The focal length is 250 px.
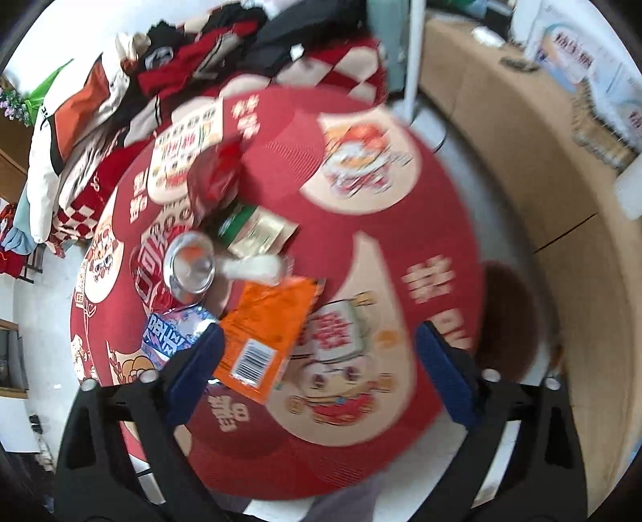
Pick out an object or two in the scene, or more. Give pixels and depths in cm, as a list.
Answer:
- orange packet [266,329]: 19.6 cm

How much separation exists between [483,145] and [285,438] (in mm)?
711

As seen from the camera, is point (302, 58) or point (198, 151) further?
point (302, 58)

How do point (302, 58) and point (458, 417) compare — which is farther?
point (302, 58)

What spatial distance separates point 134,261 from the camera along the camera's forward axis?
21.0 centimetres

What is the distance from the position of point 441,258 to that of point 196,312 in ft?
0.800

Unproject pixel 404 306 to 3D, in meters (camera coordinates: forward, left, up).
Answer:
(0.215, -0.076, -0.045)

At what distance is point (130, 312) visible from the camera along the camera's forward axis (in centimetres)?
25.2

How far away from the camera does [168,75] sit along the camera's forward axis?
48.8 centimetres

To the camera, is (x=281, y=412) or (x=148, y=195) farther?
(x=148, y=195)

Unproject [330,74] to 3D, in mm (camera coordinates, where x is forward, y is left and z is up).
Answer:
(589, -26, 541)

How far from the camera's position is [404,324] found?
0.690ft

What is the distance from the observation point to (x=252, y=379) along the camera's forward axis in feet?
0.567

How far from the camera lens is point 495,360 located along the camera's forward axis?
42.2cm

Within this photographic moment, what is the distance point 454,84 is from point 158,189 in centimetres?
71.5

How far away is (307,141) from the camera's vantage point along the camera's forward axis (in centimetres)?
28.6

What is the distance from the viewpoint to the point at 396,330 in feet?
0.689

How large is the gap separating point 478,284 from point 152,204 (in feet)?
1.414
